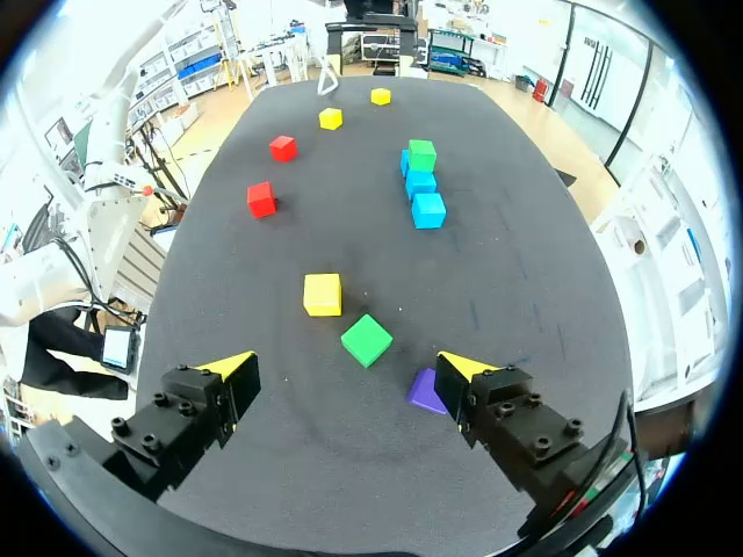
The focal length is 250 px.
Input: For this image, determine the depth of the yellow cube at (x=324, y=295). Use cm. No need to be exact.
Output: I'd estimate 21 centimeters.
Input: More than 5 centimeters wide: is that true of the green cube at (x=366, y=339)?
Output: no
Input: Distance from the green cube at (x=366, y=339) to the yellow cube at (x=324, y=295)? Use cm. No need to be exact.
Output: Looks like 5 centimeters.
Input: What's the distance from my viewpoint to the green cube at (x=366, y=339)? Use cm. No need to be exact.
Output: Looks like 19 centimeters.
